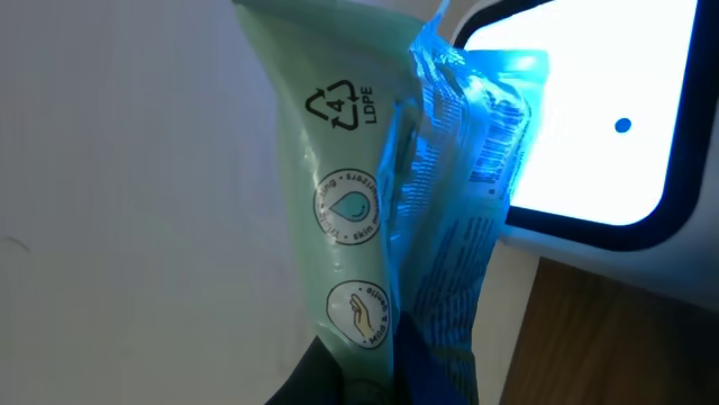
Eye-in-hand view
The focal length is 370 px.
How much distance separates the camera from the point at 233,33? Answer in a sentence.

The point at 233,33 sits about 6.9 in away.

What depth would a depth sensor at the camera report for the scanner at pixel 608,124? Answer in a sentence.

The camera is 3.7 in from the scanner at pixel 608,124.

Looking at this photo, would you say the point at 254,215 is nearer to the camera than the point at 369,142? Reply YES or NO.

NO.

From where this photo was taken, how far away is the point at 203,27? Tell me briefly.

Approximately 6.9 in.

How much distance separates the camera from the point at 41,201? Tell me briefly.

Close to 7.7 in.

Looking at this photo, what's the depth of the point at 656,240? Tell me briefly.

About 3.3 in.

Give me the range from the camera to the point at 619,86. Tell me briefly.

Roughly 3.6 in.

